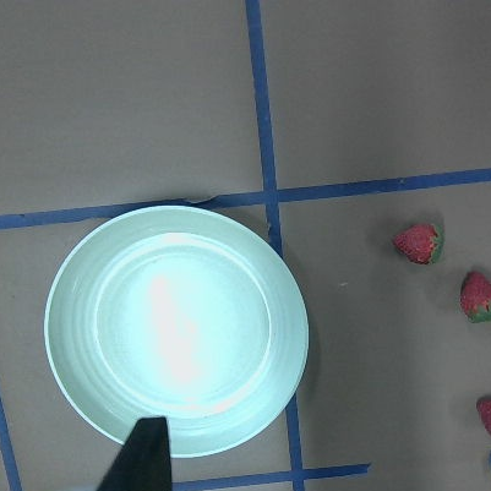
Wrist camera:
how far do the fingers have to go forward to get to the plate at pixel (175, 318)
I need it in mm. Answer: 286 millimetres
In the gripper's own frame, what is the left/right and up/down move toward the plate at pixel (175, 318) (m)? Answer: 0.115 metres left, then 0.043 metres down
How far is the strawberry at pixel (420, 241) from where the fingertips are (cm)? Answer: 28.5 centimetres
